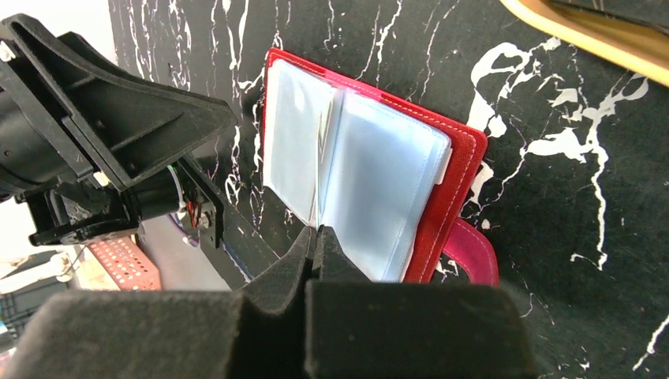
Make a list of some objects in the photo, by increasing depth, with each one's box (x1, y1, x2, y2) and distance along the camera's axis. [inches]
yellow tray: [501, 0, 669, 87]; 3.1 in
red wallet: [267, 48, 488, 282]; 5.7 in

